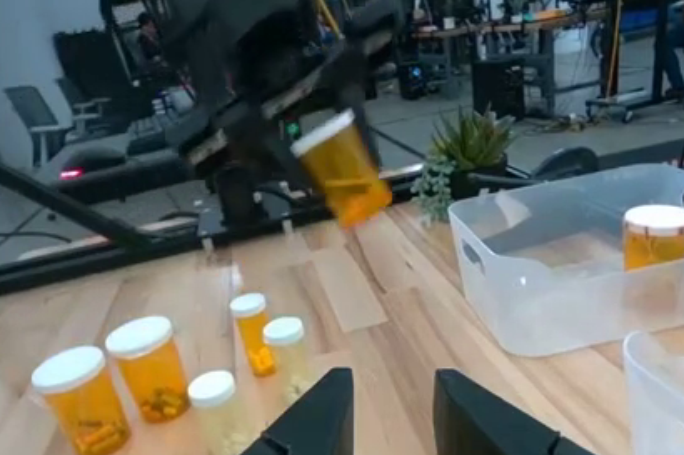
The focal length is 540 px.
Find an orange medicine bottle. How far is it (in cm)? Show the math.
Position in the image: (347, 170)
Endpoints: (320, 127), (375, 214)
Span in the image = √((375 − 320)² + (214 − 127)²) = 103 px
Physical span ≈ 6.6 cm
Distance = focal length × physical span ÷ span in the image = 540 × 6.6 ÷ 103 = 34.6 cm
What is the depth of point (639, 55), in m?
4.526
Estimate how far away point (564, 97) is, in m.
4.484
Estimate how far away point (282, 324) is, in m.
0.353
